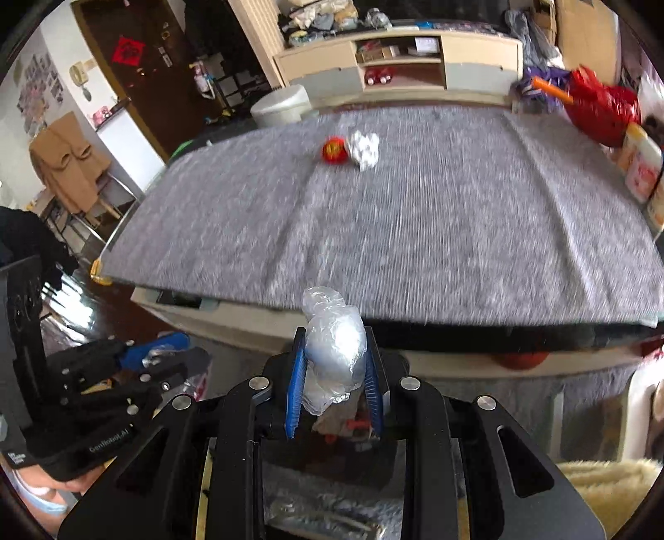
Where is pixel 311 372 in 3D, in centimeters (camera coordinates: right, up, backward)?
(-1.0, -4.7, -11.5)

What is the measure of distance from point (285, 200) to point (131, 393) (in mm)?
277

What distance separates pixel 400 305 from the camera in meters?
0.20

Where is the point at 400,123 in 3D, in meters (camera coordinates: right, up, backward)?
(0.114, 0.250, -0.362)

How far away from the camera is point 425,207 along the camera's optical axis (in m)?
0.25

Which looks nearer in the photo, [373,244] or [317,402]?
[317,402]

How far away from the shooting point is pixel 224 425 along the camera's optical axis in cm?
5.7

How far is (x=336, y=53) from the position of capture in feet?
3.55

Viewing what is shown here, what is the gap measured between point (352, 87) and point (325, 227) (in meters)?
1.49

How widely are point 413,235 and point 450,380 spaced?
392 millimetres

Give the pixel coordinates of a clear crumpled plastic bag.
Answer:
(334,353)

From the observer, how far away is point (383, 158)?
31.5cm

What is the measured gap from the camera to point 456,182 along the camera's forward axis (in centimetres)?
25.8

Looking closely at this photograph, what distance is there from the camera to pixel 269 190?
13.47 inches

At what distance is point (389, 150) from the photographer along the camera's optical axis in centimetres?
32.2

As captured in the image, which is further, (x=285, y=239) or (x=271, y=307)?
(x=285, y=239)

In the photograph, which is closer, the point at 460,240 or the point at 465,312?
the point at 465,312

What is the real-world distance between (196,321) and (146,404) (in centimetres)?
46.4
